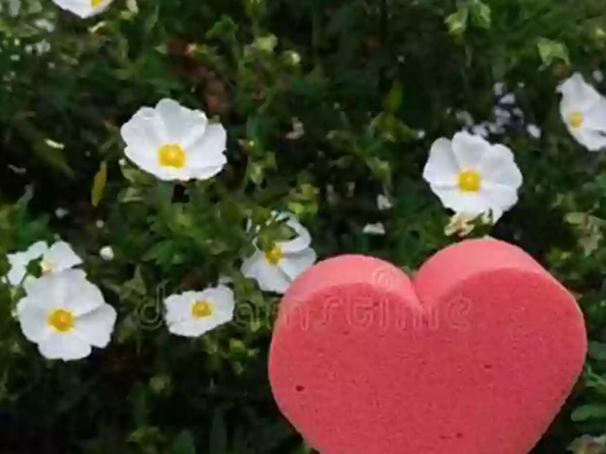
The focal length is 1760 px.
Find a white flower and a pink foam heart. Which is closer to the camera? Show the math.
White flower: at (175, 142), depth ≈ 53.8 cm
Pink foam heart: at (426, 372), depth ≈ 45.9 cm
Depths: 45.9 < 53.8
Closer: pink foam heart
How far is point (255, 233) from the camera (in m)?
0.53
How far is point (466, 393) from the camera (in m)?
0.46
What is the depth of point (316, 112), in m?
0.57
